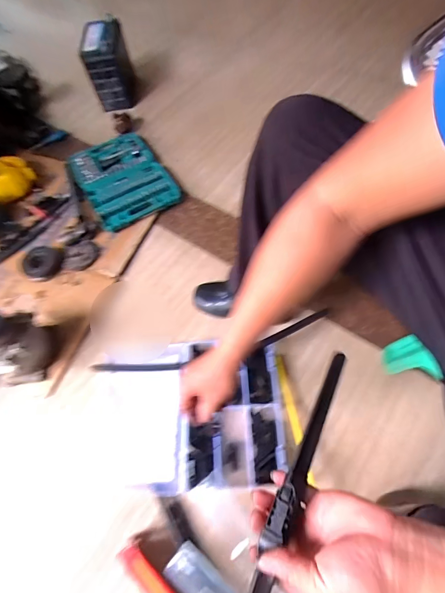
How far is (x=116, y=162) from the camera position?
1070 mm

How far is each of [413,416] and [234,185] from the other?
0.81 metres

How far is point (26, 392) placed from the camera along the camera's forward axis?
781 mm

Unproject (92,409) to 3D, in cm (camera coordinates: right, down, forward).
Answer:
(-30.8, 26.8, 76.3)

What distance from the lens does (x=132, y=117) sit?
117.4 centimetres

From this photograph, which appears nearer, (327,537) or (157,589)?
(327,537)

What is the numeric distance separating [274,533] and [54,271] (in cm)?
84.8

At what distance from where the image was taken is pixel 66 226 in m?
0.97

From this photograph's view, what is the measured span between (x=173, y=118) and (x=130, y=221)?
1.670 ft

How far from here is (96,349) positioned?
2.613 ft

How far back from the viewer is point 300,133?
1.219ft

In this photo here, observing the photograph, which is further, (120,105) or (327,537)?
(120,105)

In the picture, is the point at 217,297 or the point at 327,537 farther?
the point at 217,297

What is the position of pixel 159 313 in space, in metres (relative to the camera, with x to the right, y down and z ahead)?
(-0.168, 0.044, 0.858)

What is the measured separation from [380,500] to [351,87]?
1.36 meters

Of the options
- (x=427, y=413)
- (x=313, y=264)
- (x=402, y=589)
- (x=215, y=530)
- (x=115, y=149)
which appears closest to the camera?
(x=402, y=589)

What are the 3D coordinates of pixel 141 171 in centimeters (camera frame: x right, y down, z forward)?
(-26.3, -40.6, 104.5)

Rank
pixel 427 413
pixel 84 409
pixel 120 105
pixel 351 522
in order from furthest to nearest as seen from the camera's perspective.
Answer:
pixel 120 105 > pixel 84 409 > pixel 427 413 > pixel 351 522

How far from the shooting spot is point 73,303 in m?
0.88

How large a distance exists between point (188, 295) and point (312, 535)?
65.2cm

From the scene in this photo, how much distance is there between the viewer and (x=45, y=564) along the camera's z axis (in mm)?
661

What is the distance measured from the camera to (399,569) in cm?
22.4

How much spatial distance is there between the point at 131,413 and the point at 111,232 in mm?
519
